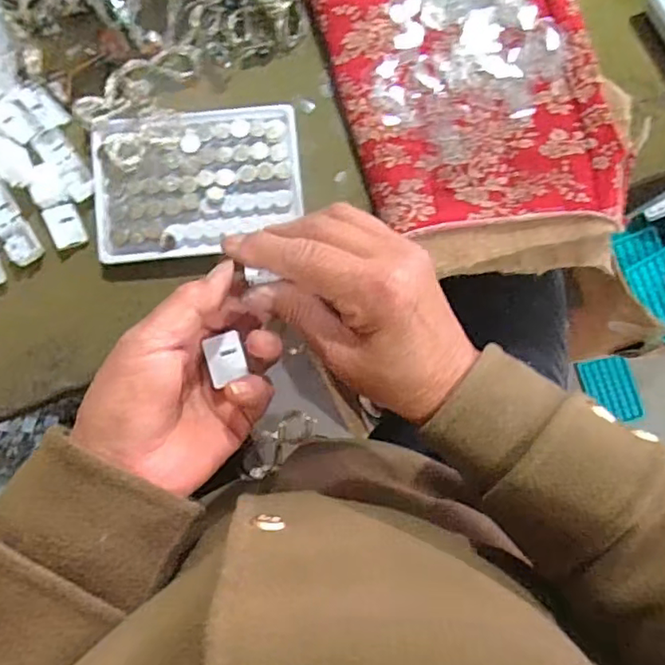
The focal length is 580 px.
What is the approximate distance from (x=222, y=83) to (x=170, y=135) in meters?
0.05

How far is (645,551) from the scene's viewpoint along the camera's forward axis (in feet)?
0.85

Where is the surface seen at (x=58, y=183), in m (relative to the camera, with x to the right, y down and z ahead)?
(-0.175, -0.095, 0.369)

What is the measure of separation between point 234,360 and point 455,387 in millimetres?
112

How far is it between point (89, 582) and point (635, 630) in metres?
0.25

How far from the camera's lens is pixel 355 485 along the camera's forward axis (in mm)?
394

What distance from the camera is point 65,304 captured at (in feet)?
1.20

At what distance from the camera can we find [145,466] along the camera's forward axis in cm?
26.1

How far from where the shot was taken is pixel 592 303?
879mm

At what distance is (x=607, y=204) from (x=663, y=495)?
18.5cm

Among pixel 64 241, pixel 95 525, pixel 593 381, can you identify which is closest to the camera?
pixel 95 525

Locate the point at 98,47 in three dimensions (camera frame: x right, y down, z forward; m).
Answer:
(-0.152, -0.185, 0.373)

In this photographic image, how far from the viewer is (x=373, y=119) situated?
368mm

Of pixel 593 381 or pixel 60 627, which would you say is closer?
pixel 60 627

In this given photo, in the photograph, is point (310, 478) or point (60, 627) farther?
point (310, 478)

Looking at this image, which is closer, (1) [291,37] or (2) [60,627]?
(2) [60,627]

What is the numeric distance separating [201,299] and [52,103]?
206 mm

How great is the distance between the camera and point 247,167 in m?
0.36

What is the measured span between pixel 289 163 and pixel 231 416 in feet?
0.55

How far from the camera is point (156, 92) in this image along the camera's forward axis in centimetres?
37.3

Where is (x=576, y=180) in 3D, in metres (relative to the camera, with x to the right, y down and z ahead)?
(0.155, -0.096, 0.364)

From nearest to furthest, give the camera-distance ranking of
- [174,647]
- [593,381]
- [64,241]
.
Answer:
[174,647], [64,241], [593,381]

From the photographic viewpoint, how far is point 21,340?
14.20 inches
